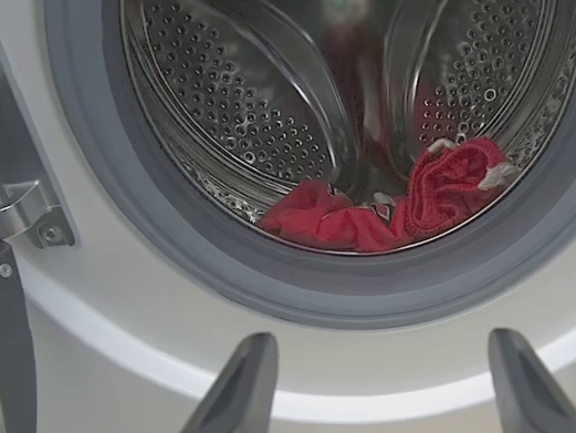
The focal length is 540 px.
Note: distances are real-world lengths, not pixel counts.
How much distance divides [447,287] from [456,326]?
0.122 feet

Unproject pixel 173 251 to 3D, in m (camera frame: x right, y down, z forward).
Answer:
(-0.070, 0.023, 0.352)

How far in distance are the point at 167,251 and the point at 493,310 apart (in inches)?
8.73

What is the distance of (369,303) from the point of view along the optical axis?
0.36 meters

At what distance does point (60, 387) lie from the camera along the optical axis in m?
0.40

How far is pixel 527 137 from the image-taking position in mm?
367

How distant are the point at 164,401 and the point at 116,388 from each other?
1.33 inches

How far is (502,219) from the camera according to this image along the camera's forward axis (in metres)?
0.35

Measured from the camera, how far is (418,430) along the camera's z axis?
0.40 m

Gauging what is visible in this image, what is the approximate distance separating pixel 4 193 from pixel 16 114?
1.69 inches

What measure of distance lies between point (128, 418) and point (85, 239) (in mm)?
146

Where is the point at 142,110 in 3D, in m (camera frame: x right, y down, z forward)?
(-0.080, -0.058, 0.329)

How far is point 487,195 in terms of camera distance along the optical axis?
1.240 ft

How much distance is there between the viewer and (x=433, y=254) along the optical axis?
369 millimetres

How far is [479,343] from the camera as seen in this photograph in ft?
1.22

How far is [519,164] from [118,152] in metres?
0.26

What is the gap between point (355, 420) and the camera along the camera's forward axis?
39.5 centimetres

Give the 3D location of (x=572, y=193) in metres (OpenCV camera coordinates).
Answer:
(0.174, -0.016, 0.314)
